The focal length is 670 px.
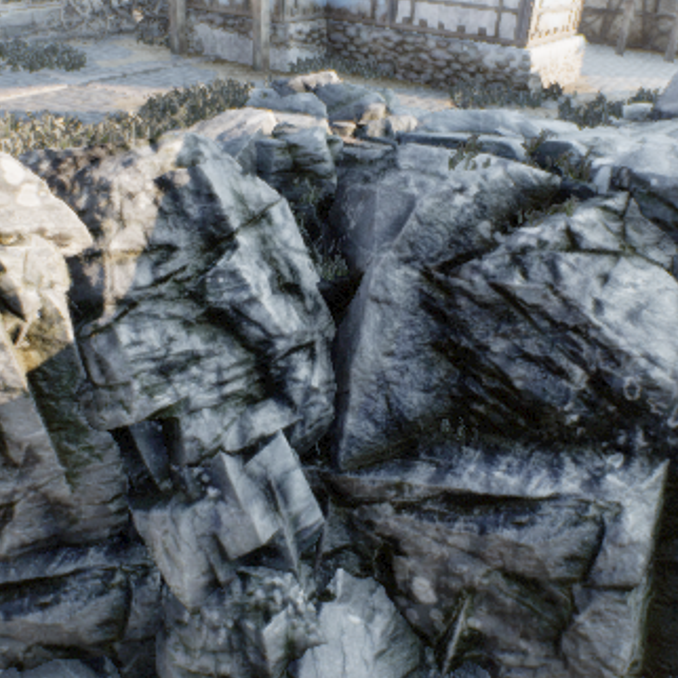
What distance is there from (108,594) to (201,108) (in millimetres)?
6914

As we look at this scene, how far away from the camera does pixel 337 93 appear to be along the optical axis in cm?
1108

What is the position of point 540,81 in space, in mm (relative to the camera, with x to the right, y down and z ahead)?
(4175, -5388, 13563)

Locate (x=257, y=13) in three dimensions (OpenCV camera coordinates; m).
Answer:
(-1.72, -6.96, 13.83)

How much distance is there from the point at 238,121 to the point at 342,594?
6891mm

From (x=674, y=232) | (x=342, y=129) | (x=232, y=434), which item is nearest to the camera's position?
(x=232, y=434)

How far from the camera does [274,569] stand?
8825mm

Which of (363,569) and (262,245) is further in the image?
(363,569)

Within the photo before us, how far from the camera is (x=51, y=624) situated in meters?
8.60

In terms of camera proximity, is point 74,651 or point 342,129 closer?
point 74,651

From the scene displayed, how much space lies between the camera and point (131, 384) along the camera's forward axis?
7575 mm

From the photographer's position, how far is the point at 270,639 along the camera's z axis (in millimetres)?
8508

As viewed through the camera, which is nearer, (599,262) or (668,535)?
(599,262)

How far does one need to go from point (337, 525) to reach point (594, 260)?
4.92 meters

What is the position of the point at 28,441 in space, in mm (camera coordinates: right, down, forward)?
(-3502, 1118, 7742)

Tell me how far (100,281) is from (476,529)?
5.57m

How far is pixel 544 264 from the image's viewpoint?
8.77 metres

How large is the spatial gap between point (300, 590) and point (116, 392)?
11.6 ft

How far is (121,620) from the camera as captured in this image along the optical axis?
8.86 metres

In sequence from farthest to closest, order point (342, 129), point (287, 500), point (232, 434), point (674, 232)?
point (342, 129) > point (674, 232) > point (287, 500) > point (232, 434)

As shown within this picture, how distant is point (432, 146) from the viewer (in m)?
9.86

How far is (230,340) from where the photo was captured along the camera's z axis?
27.3 ft

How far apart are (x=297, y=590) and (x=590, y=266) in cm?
565
